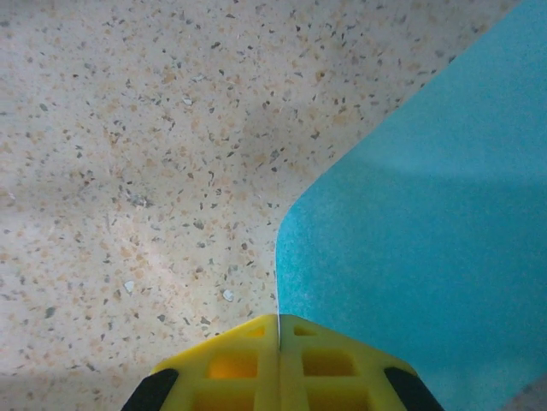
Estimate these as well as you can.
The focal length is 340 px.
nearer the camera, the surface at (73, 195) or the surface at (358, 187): The surface at (358, 187)
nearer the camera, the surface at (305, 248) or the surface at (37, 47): The surface at (305, 248)
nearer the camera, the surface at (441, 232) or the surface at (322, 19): The surface at (441, 232)
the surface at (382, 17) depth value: 136 millimetres
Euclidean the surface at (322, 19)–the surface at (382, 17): 24 millimetres
